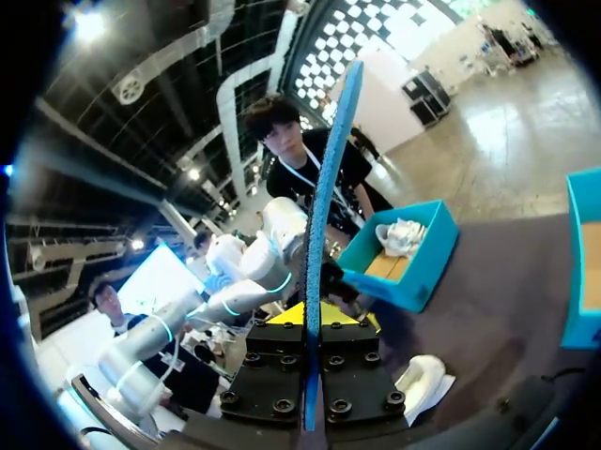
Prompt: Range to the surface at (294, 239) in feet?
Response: The camera is 1.2 feet from the surface at (294, 239).

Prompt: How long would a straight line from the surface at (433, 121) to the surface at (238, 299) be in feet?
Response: ~19.5 feet

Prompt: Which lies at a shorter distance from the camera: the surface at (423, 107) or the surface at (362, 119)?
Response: It's the surface at (423, 107).

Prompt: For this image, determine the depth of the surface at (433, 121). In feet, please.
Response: About 13.4 feet from the camera.

